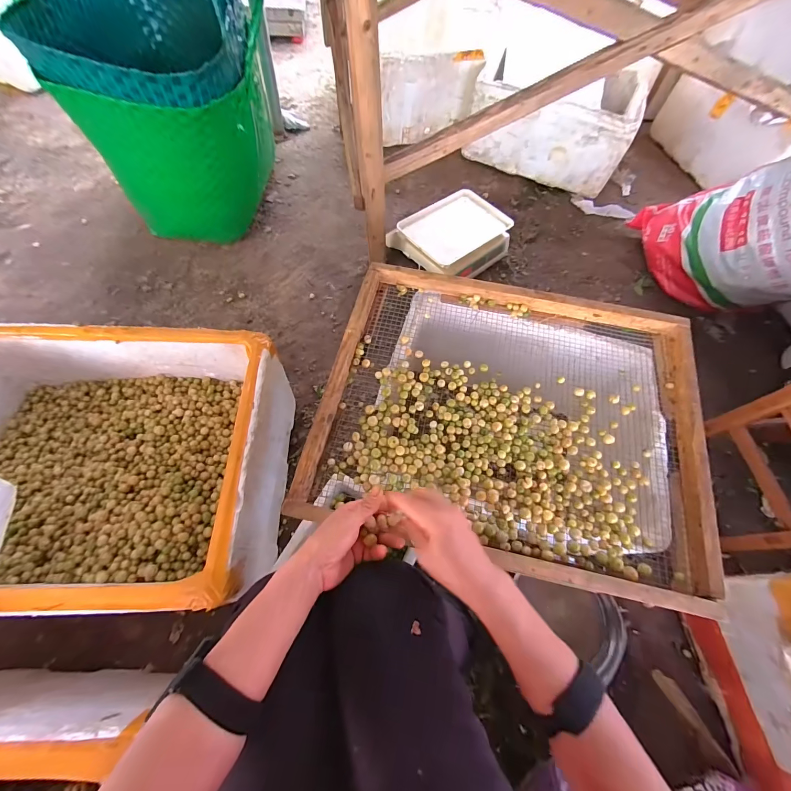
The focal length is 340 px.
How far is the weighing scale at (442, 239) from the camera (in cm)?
109.3
